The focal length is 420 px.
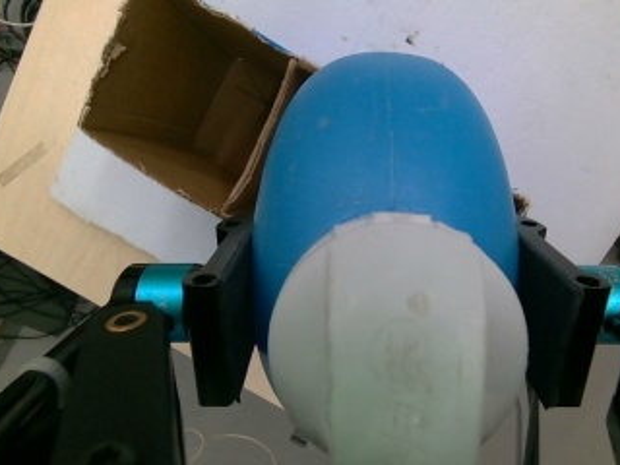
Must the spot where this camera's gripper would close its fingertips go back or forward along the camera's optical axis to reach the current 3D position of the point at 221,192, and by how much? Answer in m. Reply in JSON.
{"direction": "forward", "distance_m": 0.190}

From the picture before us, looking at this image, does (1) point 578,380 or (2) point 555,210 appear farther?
(2) point 555,210

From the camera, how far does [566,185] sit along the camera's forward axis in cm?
36.8

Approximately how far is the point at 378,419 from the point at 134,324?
0.043m

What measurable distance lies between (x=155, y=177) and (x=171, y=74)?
10.8 centimetres

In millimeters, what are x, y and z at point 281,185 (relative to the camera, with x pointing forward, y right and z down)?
(87, -6, -10)

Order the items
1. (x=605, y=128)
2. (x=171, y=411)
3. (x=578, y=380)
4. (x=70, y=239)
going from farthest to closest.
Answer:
(x=70, y=239) > (x=605, y=128) > (x=578, y=380) > (x=171, y=411)

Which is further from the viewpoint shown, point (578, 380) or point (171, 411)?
point (578, 380)

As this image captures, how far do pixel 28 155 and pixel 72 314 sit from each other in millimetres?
920

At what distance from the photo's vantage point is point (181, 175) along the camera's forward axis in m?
0.282

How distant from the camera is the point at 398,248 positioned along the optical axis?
0.205 feet

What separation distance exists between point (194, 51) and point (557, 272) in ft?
1.053

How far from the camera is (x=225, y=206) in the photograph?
24.2 cm

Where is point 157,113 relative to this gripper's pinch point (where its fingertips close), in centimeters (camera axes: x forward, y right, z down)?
(21.3, -13.2, -9.8)

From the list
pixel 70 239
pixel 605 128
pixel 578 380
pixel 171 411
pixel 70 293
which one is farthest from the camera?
pixel 70 293

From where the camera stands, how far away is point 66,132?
45.0 centimetres

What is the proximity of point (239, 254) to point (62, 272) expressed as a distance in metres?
0.470

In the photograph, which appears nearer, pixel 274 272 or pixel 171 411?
pixel 171 411

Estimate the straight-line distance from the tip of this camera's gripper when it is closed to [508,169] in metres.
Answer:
0.316

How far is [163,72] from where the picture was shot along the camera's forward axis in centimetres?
30.5

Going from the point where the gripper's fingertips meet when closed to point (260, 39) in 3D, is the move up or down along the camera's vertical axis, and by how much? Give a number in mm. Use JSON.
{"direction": "up", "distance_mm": 114}

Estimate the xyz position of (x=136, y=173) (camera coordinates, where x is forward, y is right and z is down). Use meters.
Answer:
(0.429, -0.171, -0.059)

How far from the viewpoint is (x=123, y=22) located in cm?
24.3

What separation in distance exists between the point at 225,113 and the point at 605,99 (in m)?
0.345

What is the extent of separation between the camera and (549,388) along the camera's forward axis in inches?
3.11

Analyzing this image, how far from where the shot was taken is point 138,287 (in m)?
0.085

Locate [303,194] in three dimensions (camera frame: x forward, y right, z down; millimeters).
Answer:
(83, -1, -7)
